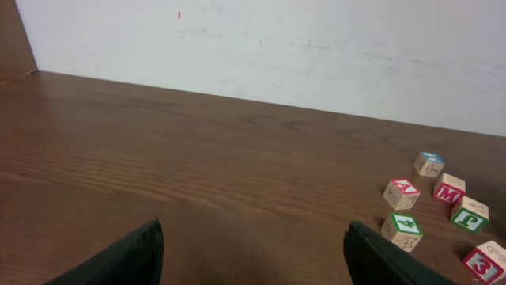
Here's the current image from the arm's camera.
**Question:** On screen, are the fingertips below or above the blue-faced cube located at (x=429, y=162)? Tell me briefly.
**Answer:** In the photo, the fingertips are below the blue-faced cube located at (x=429, y=162).

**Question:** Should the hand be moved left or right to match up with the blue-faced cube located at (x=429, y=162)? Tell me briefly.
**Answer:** Easy: right.

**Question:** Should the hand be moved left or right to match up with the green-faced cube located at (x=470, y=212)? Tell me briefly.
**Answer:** Easy: right.

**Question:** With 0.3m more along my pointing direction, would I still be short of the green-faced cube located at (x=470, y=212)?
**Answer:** No.

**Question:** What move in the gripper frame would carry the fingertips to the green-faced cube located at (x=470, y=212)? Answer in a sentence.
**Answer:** The gripper should go 0.279m right, 0.153m down and 0.186m forward.

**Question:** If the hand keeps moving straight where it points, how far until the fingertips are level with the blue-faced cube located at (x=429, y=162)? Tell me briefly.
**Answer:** About 0.292m, forward only.

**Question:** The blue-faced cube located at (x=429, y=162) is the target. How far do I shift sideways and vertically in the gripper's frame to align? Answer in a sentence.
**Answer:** The alignment correction needed for the blue-faced cube located at (x=429, y=162) in the end effector's frame is 0.287m right and 0.141m down.

